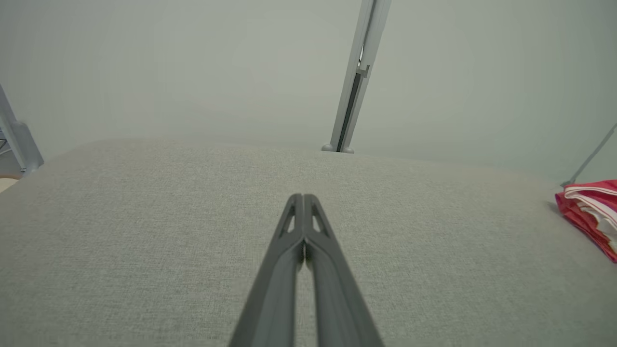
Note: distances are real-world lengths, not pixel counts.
Straight-line distance, the spot at 389,125 to the spot at 524,145: 0.557 meters.
Between the spot at 524,145 and the spot at 343,179, the lens is nearest to the spot at 343,179.
The z-distance from the camera to the spot at 146,203 is 0.270 meters.
Relative to the camera, the spot at 52,138 sits at a depth of 0.700 meters.
The distance from the camera to the spot at 520,173 is 0.589 meters.
The straight-line distance between the spot at 520,173 and the spot at 343,179 is 0.529 meters.
